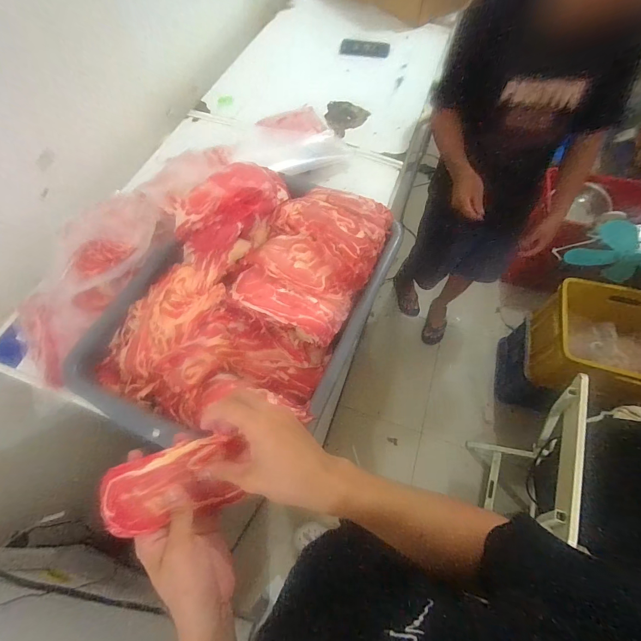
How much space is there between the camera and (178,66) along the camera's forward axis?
3.308 ft

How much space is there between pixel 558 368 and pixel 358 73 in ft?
4.066

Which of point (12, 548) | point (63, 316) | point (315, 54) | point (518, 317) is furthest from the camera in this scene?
point (518, 317)

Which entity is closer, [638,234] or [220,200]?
[220,200]

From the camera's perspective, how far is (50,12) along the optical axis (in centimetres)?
69.8

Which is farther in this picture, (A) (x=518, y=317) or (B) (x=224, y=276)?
(A) (x=518, y=317)

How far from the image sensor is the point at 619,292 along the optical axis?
1246 mm

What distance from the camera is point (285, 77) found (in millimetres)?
1088

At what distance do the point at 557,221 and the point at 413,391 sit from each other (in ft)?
3.055

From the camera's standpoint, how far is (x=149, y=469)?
1.080 ft

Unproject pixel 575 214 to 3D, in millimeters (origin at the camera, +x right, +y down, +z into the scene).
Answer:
(1288, -536, 1697)

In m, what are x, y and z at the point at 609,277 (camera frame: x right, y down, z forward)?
(1.142, -0.171, 1.328)

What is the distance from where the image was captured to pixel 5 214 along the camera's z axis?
0.716m

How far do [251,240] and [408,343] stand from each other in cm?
132.4

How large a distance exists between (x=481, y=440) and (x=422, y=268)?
2.750ft

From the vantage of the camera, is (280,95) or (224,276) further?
(280,95)

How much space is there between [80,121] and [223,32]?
0.617m

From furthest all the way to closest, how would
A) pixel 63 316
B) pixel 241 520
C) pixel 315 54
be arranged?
1. pixel 241 520
2. pixel 315 54
3. pixel 63 316

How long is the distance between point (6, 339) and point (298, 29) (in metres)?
1.328

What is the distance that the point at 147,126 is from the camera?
964 mm

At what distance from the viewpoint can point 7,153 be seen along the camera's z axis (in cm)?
69.8

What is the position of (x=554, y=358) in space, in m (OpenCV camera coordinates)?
(0.863, 0.142, 1.241)

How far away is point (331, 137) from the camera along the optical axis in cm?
87.6
